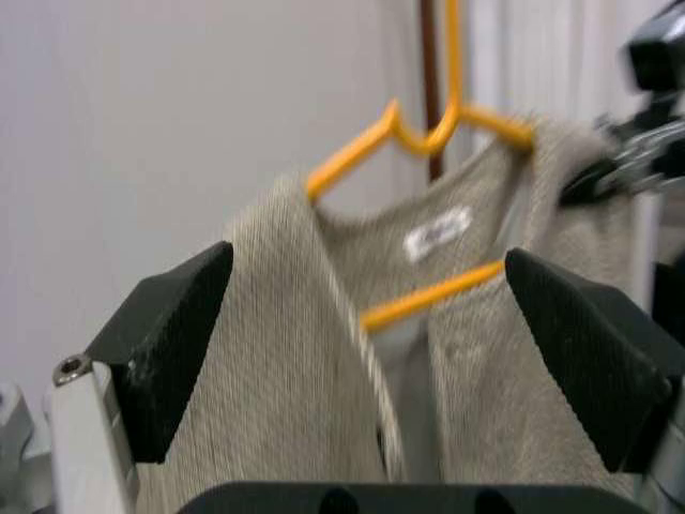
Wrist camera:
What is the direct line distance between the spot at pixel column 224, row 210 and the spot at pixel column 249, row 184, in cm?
6.1cm
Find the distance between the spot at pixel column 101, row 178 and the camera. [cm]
48.5cm
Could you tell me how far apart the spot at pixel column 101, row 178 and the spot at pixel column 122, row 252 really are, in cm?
8.7cm
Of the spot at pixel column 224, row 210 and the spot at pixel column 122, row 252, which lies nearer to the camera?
The spot at pixel column 122, row 252
